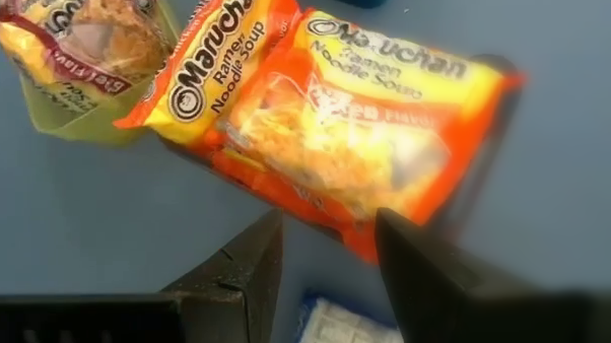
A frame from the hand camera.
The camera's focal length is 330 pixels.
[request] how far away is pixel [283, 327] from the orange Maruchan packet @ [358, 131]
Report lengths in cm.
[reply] ~17.4cm
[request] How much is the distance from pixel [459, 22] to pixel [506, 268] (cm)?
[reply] ~20.1cm
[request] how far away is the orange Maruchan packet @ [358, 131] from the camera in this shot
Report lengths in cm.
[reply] ~15.2cm
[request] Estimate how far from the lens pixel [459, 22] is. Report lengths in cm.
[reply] ~27.7cm
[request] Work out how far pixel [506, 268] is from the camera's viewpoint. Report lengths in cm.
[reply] ~23.5cm
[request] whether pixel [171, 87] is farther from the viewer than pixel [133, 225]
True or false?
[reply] false
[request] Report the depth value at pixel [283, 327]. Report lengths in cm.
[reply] ~25.1cm
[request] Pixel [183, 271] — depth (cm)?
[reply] ~27.2cm
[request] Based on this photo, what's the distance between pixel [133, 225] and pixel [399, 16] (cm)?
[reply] ~29.6cm
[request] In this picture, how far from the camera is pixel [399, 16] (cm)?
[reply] ~28.8cm
